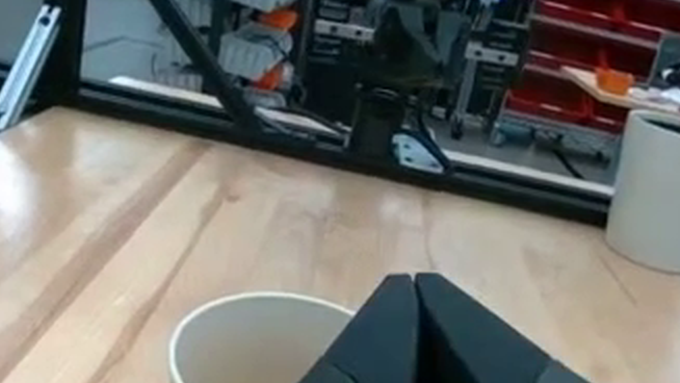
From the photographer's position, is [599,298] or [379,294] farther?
[599,298]

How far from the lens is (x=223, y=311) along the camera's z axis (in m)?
0.232

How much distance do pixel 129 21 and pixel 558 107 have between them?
2647 mm

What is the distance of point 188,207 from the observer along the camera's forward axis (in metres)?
0.561

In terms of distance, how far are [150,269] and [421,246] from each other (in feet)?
0.784

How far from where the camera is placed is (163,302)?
16.57 inches

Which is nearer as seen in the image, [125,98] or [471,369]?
[471,369]

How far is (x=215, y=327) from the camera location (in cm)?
22.9

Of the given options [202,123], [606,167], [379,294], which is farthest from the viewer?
[606,167]

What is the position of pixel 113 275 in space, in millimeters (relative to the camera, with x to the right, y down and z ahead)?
(-147, 55, 437)

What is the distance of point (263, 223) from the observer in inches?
22.10

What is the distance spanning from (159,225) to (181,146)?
19.1 centimetres

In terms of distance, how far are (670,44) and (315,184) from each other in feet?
8.549

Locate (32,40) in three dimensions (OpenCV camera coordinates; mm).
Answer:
(-314, -154, 683)

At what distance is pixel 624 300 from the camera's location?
570 millimetres

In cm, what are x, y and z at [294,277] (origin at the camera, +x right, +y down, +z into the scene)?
(-3.3, 6.2, 48.9)

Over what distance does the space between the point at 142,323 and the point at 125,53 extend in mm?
3440

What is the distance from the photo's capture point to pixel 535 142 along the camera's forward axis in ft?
13.358

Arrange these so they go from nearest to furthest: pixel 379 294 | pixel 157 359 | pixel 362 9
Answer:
pixel 379 294
pixel 157 359
pixel 362 9

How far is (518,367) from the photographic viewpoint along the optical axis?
7.2 centimetres

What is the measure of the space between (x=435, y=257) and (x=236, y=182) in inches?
7.86

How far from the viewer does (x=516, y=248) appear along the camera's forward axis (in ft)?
2.064
